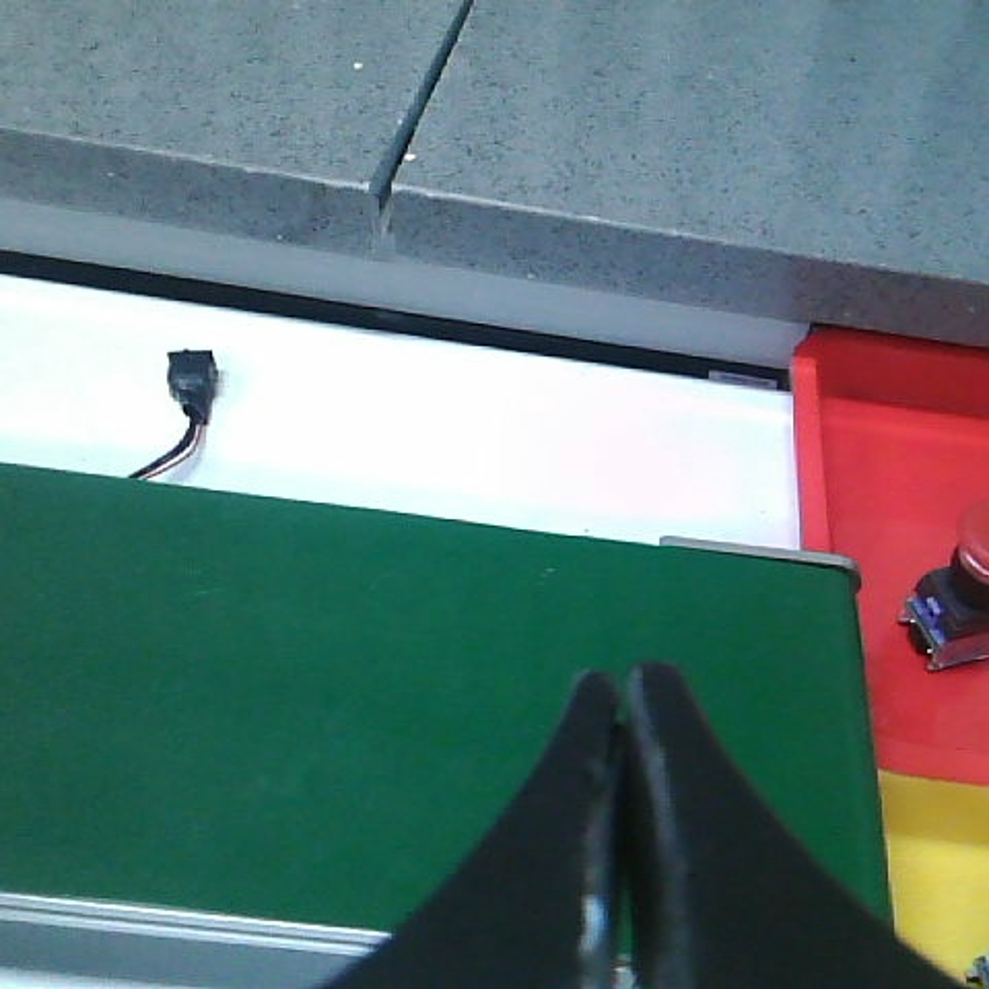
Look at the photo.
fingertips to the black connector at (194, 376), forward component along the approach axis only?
About 0.376 meters.
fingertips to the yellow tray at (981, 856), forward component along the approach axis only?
About 0.217 meters.
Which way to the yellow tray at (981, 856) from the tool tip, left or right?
Should be right.
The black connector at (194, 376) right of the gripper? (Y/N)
N
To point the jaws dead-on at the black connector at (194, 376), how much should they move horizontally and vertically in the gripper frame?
Move the gripper 0.210 meters left and 0.059 meters down.
